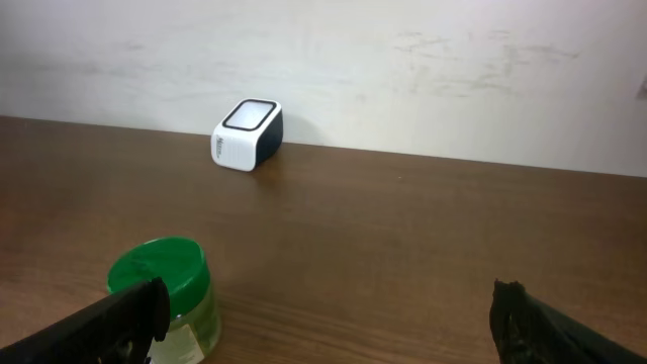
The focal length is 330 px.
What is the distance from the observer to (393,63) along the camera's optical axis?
550 mm

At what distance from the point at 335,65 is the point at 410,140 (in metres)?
0.192

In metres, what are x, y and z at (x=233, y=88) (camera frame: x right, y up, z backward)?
(-0.171, 0.180, -0.638)

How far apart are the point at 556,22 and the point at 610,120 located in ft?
0.597

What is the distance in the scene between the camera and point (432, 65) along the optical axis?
538 millimetres

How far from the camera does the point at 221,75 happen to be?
0.631 m

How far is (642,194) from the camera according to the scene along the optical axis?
49.2cm

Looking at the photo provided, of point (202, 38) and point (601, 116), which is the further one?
point (202, 38)

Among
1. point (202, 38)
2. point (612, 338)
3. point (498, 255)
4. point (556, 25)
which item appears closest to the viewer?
point (612, 338)

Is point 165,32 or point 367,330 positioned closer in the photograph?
point 367,330

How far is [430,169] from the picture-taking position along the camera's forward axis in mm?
559

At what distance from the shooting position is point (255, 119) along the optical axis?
1.820 feet

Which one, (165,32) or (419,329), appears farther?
(165,32)

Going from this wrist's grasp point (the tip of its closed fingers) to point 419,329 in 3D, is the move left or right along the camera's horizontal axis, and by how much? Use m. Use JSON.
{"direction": "right", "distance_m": 0.086}

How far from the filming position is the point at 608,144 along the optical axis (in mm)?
529

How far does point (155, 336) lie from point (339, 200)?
0.384 meters

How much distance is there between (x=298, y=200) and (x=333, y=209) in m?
0.054

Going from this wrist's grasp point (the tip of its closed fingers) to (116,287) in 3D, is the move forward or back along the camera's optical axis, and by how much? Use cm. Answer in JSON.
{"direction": "forward", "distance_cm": 12.0}

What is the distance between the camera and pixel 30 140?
673 mm

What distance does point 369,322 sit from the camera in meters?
0.291

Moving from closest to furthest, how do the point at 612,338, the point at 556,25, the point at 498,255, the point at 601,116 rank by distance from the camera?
the point at 612,338, the point at 498,255, the point at 556,25, the point at 601,116

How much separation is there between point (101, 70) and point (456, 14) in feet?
2.291

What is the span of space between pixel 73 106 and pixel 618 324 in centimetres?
100.2

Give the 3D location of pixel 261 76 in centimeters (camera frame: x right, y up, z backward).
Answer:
(-11.1, 19.6, -61.3)

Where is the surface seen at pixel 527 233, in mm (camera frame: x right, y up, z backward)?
(258, -65, -407)

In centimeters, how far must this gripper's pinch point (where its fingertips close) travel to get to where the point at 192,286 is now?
16.3

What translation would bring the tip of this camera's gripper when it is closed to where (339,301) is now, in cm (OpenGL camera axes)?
(1.8, -8.0, -21.6)
